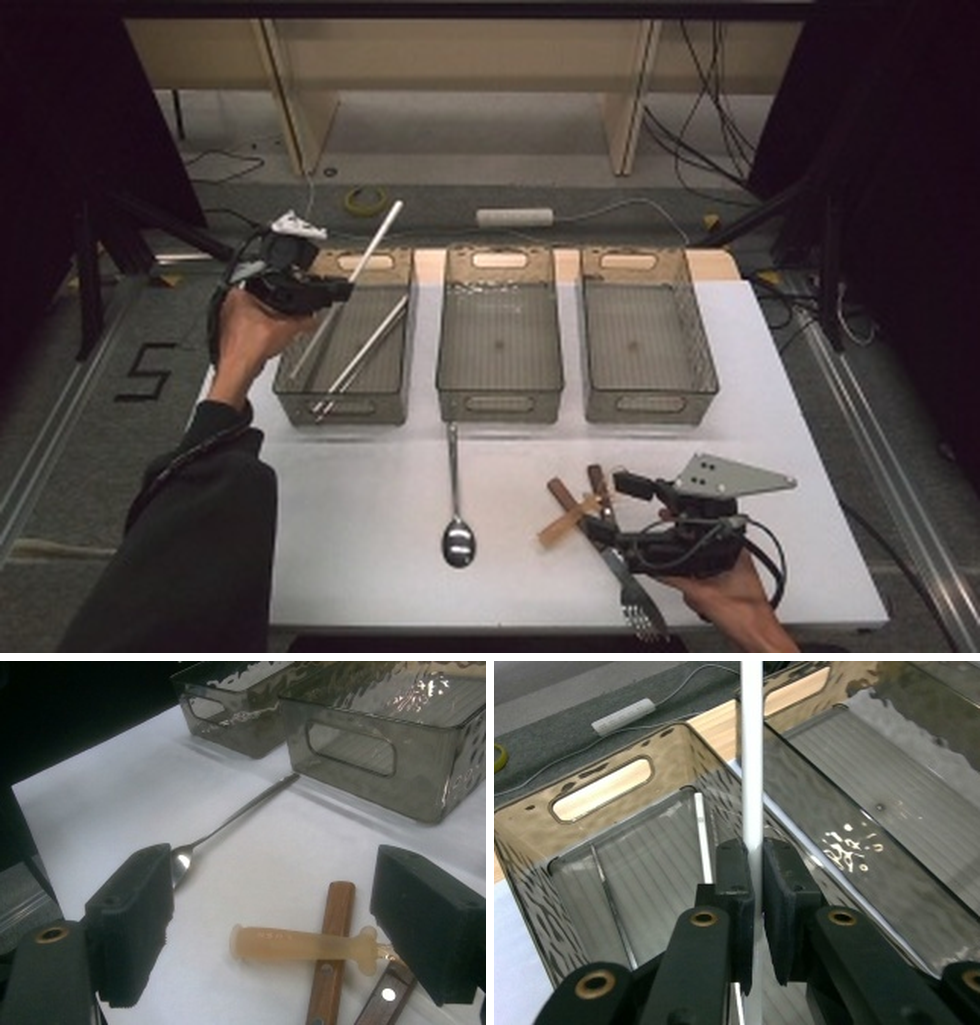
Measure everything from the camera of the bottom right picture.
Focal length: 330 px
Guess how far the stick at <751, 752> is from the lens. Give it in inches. Around 3.4 inches.
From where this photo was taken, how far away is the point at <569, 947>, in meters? Around 0.211 meters.
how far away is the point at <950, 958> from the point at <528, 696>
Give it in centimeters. Around 175.2 centimeters.
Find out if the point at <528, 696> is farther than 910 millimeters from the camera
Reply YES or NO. YES.
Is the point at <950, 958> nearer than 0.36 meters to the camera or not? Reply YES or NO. YES.
